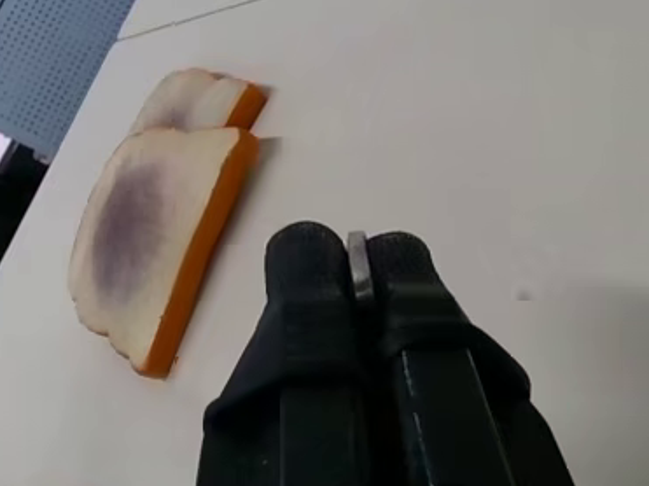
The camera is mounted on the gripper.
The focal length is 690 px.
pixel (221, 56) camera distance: 39 centimeters
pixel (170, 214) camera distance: 30 centimeters
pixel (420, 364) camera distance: 7 centimeters
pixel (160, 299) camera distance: 29 centimeters
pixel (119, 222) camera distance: 34 centimeters
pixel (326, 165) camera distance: 25 centimeters
